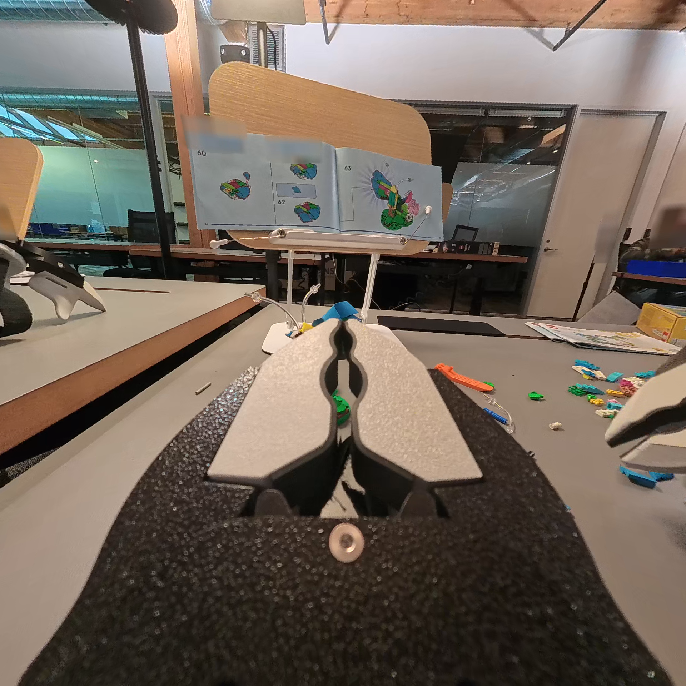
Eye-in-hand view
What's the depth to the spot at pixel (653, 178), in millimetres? 3383 mm.
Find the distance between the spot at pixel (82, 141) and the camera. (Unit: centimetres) 366.1 cm.
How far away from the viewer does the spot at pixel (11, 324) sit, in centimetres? 28.1 cm.
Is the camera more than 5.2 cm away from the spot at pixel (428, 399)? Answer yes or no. Yes.
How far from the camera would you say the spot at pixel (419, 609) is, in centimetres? 4.3 cm.
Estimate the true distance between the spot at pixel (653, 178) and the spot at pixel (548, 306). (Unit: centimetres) 173.9 cm.
